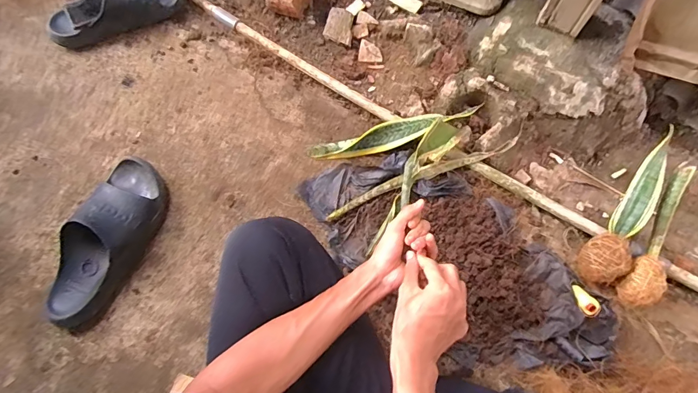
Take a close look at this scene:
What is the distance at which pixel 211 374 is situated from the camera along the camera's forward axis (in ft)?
1.35

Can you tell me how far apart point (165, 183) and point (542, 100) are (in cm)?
73.9

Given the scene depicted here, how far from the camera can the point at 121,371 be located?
0.65 m

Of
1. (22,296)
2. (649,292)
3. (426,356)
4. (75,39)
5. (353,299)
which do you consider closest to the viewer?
(426,356)

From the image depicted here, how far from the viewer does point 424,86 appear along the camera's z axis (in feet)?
2.54

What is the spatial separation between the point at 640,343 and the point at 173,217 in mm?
853

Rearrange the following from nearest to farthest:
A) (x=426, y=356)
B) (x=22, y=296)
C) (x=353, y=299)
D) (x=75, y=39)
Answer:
(x=426, y=356) < (x=353, y=299) < (x=22, y=296) < (x=75, y=39)

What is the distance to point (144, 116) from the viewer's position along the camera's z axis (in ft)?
2.69

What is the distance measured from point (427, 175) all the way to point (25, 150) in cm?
84.4

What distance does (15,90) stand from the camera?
0.88 metres

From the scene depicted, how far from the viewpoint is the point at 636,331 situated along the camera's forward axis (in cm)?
65.2

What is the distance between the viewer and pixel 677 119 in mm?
781

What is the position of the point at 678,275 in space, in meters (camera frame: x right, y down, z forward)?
(0.559, 0.134, 0.651)

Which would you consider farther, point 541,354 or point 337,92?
point 337,92

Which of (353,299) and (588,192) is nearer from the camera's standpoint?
(353,299)

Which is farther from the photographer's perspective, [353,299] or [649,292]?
[649,292]

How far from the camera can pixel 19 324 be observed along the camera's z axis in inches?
26.81

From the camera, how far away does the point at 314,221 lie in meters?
0.72

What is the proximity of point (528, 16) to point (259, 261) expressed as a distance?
2.190 ft

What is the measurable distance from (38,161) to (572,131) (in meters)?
1.08

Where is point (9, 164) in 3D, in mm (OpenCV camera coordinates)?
(-711, -66, 804)

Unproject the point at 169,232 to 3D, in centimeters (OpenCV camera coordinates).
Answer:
(-34.1, 6.9, 73.0)

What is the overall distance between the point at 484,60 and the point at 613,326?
52.8cm
